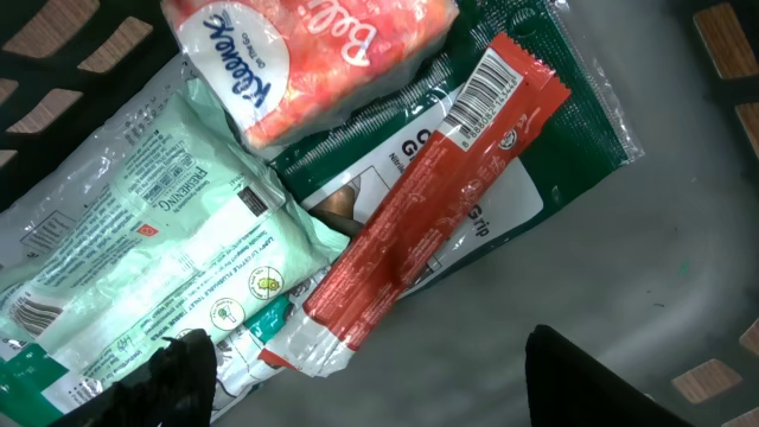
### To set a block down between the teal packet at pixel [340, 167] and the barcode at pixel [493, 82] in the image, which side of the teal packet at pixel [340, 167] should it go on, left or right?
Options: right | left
right

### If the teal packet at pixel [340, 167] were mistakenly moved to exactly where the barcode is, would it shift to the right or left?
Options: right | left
right

